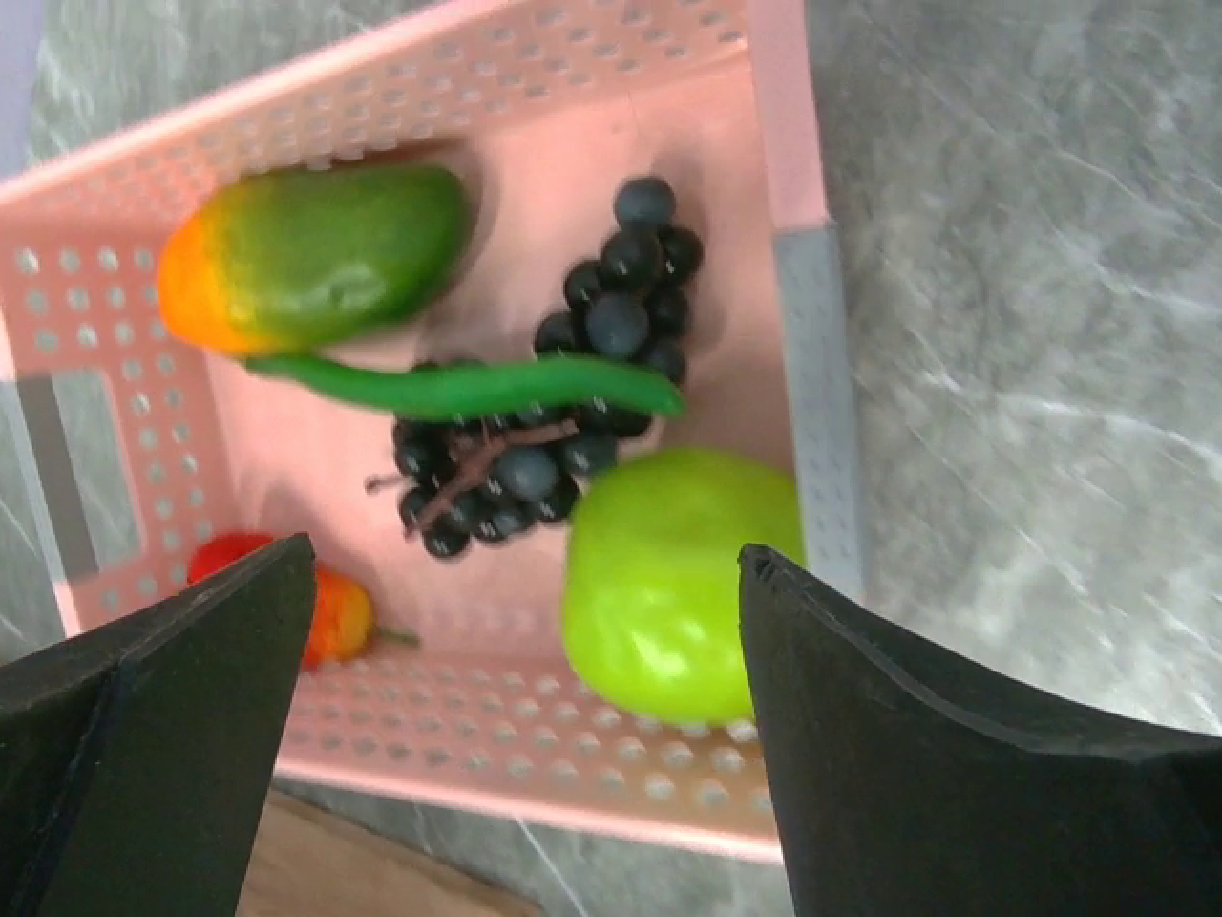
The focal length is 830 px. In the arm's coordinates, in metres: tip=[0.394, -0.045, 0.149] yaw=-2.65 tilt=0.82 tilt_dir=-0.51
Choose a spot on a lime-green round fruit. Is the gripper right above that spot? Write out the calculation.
Lime-green round fruit: at (671, 514)
Where the gripper would land: (678, 475)
Offset right in the picture ≈ 0.002 m
Offset up in the picture ≈ -0.008 m
Picture right, in the arm's axes = (cos(yaw), sin(yaw)) = (cos(-2.65), sin(-2.65)) = (-0.882, -0.472)
Picture up, in the arm's axes = (-sin(yaw), cos(yaw)) = (0.472, -0.882)
Move = offset right × picture right + offset up × picture up = 0.002 × (-0.882, -0.472) + (-0.008) × (0.472, -0.882) = (-0.006, 0.006) m
New position = tip + move = (0.394, -0.045) + (-0.006, 0.006) = (0.388, -0.039) m
Length of the move = √((-0.006)² + 0.006²) = 0.008 m
Lined up (within 0.02 m)? 0.008 < 0.02, so yes
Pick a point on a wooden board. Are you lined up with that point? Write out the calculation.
Wooden board: at (327, 870)
Where the gripper would land: (678, 475)
Offset right in the picture ≈ -0.189 m
Offset up in the picture ≈ -0.223 m
Picture right, in the arm's axes = (cos(yaw), sin(yaw)) = (cos(-2.65), sin(-2.65)) = (-0.882, -0.472)
Picture up, in the arm's axes = (-sin(yaw), cos(yaw)) = (0.472, -0.882)
Move = offset right × picture right + offset up × picture up = -0.189 × (-0.882, -0.472) + (-0.223) × (0.472, -0.882) = (0.061, 0.286) m
New position = tip + move = (0.394, -0.045) + (0.061, 0.286) = (0.455, 0.241) m
Length of the move = √(0.061² + 0.286²) = 0.292 m
Lined up (within 0.02 m)? 0.292 ≥ 0.02, so no
